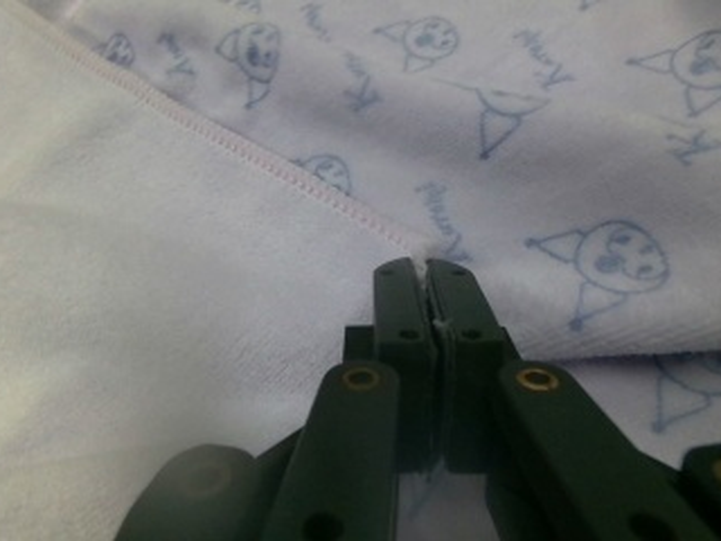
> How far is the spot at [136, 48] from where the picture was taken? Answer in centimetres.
21.1 centimetres.
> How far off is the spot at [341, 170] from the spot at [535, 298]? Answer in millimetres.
83 millimetres.
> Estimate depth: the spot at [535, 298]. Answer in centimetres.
10.8 centimetres.
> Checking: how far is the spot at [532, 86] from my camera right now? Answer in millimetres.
152 millimetres.
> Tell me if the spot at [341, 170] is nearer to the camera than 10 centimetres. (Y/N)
N.
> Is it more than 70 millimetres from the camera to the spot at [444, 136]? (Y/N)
Y.
